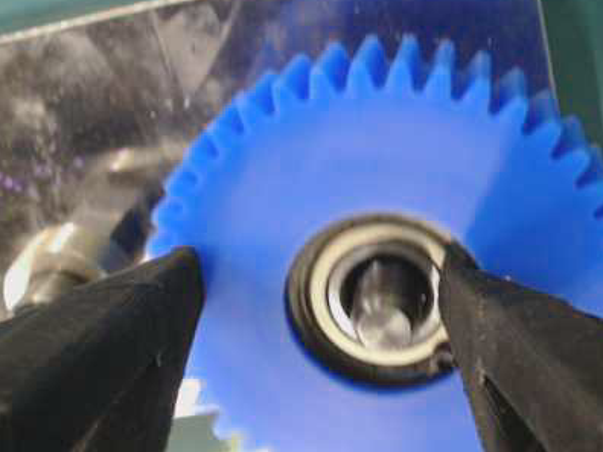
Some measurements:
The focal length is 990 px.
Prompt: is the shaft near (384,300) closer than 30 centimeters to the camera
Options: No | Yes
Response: Yes

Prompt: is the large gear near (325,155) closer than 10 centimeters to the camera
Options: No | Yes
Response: No

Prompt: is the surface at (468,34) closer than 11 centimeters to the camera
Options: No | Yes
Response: No

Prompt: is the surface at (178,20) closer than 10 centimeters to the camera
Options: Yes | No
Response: No

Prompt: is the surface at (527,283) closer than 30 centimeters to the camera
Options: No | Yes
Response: Yes

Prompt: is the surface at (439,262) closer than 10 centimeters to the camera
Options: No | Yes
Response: No

